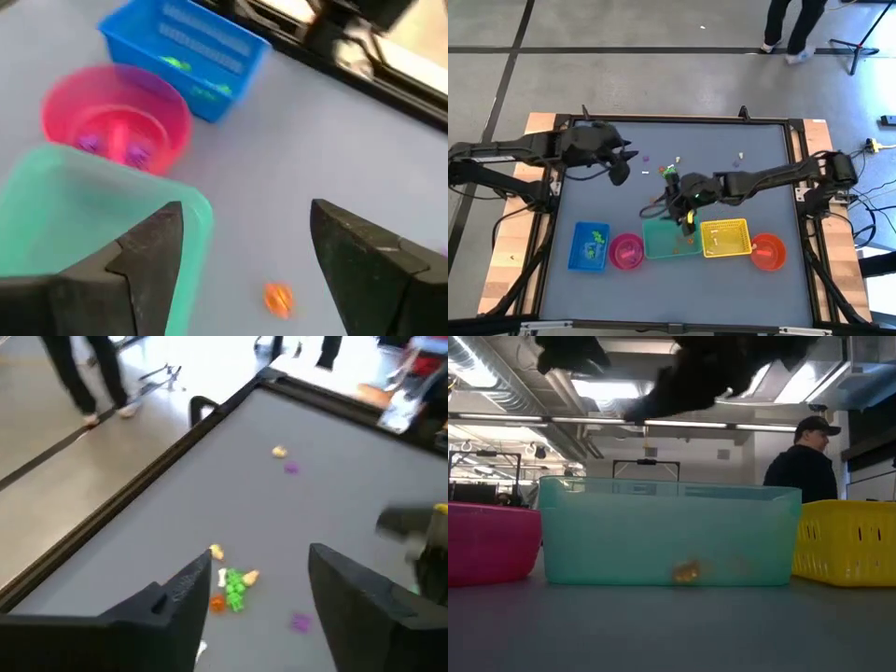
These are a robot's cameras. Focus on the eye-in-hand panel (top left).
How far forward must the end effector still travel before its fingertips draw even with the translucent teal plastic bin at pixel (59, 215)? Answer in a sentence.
Projected onto the approach axis, the distance from the fingertips to the translucent teal plastic bin at pixel (59, 215) comes to 11.7 centimetres.
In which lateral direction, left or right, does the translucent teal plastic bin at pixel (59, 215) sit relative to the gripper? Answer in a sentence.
The lateral correction needed for the translucent teal plastic bin at pixel (59, 215) is to the left.
